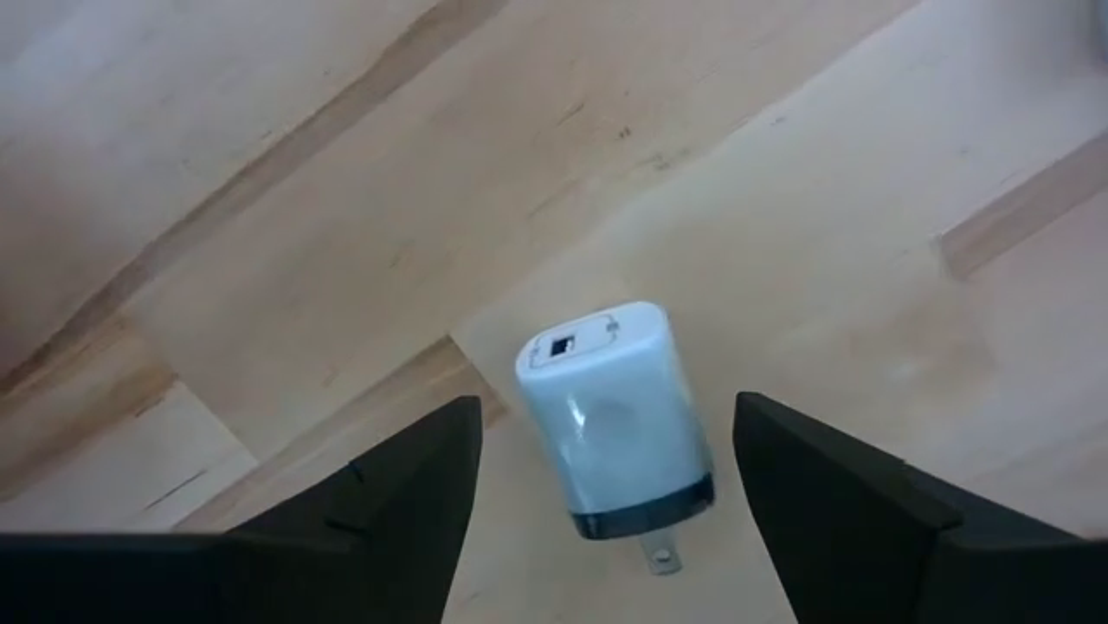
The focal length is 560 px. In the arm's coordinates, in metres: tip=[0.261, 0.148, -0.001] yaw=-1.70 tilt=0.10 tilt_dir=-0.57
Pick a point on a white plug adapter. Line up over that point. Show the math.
White plug adapter: pixel (618, 422)
Where the gripper would land: (610, 415)
Error right in the picture ≈ -0.001 m
Error up in the picture ≈ 0.006 m
Picture right, in the arm's axes = (cos(yaw), sin(yaw)) = (cos(-1.70), sin(-1.70)) = (-0.129, -0.992)
Picture up, in the arm's axes = (-sin(yaw), cos(yaw)) = (0.992, -0.129)
Move = error right * picture right + error up * picture up = -0.001 * (-0.129, -0.992) + 0.006 * (0.992, -0.129) = (0.006, 0.000) m
New position = tip + move = (0.261, 0.148) + (0.006, 0.000) = (0.267, 0.148) m
Distance to move = sqrt(0.006^2 + 0.000^2) = 0.006 m
Lined up before moving (within 0.02 m)? 0.006 < 0.02, so yes
